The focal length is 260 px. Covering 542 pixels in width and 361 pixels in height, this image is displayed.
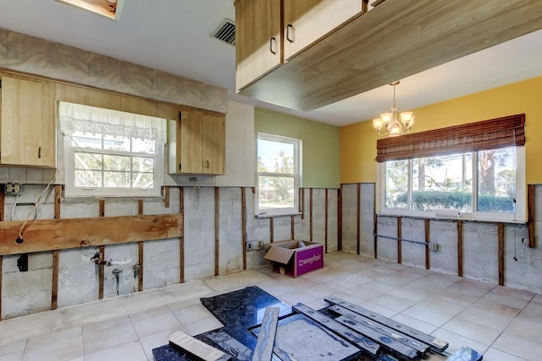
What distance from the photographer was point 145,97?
3168 mm

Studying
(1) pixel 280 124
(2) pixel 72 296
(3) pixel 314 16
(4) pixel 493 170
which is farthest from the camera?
(1) pixel 280 124

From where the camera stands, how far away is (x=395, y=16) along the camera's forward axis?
1.13 m

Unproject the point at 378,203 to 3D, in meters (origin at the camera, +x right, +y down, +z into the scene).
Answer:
(2.12, 0.46, 5.08)

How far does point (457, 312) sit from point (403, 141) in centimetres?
287

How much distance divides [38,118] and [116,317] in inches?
83.6

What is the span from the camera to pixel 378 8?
109cm

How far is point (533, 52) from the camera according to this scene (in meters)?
2.68

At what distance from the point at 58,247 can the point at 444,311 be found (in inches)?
168

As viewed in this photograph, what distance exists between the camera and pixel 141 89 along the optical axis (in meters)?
3.13

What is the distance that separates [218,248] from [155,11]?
10.1 feet

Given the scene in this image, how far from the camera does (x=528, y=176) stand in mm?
3351

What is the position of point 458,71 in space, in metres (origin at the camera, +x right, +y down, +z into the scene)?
(2.26, -1.32, 3.10)

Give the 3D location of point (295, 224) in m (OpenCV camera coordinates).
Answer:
(0.48, 0.86, 5.05)

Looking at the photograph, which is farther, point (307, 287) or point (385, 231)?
point (385, 231)

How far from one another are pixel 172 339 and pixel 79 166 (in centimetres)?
226

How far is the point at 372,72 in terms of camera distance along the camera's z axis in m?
1.63

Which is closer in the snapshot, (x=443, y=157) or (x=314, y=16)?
(x=314, y=16)

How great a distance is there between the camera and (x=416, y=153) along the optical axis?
4.48m

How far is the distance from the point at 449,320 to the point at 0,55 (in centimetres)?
499

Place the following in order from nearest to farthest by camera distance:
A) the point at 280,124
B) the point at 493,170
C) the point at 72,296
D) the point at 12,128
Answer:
the point at 12,128, the point at 72,296, the point at 493,170, the point at 280,124

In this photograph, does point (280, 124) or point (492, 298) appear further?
point (280, 124)

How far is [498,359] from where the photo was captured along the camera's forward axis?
199 cm
